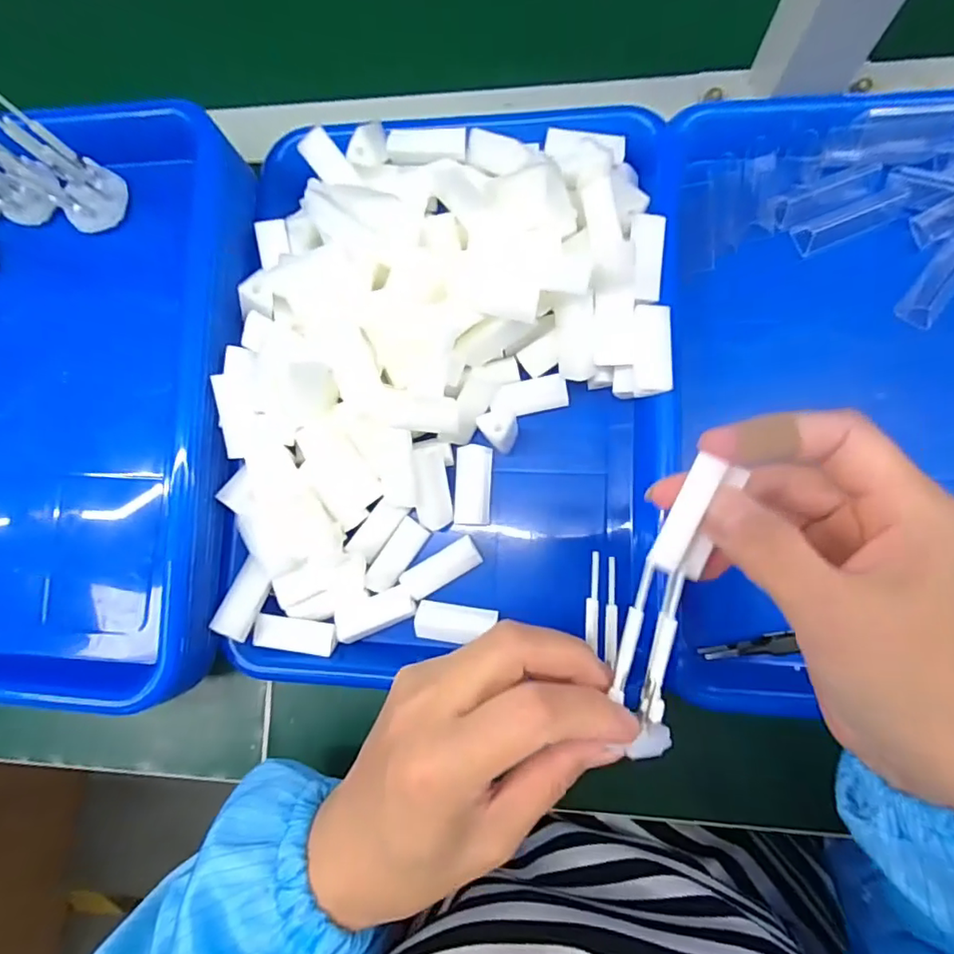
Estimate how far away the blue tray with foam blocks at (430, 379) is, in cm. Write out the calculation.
Endpoints: (386, 131), (383, 685)
Actual size: about 30.2 cm
Size in pixels = sqrt((386 - 383)^2 + (685 - 131)^2) = 554 px
Focal length: about 560 px
Depth = focal length * actual size / size in pixels = 560 * 30.2 / 554 = 30.5 cm
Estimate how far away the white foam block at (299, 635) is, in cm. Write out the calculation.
Endpoints: (253, 629), (336, 641)
Actual size: about 4.8 cm
Size in pixels = sqrt((336 - 253)^2 + (641 - 629)^2) = 84 px
Depth = focal length * actual size / size in pixels = 560 * 4.8 / 84 = 32.0 cm
